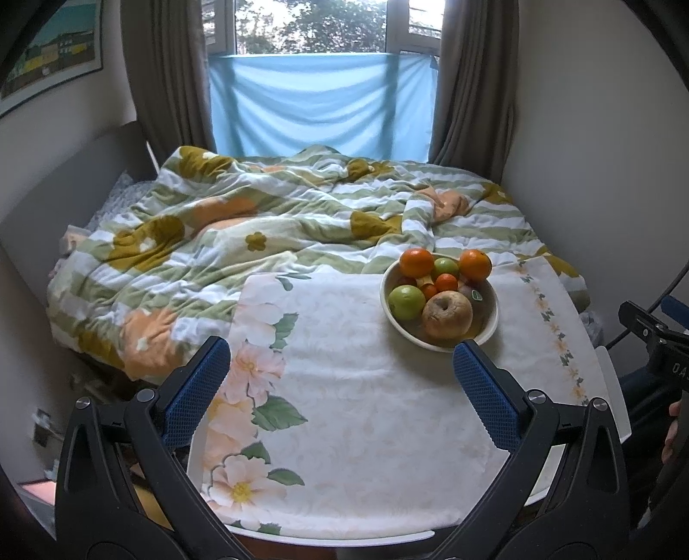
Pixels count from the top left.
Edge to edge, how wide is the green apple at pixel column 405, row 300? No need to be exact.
Roughly 5 centimeters.
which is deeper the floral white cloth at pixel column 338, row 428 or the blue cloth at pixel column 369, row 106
The blue cloth.
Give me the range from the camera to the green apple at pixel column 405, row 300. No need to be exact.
Roughly 36 centimeters.
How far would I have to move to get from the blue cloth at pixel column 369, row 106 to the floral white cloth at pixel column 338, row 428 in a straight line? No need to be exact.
Roughly 152 centimeters.
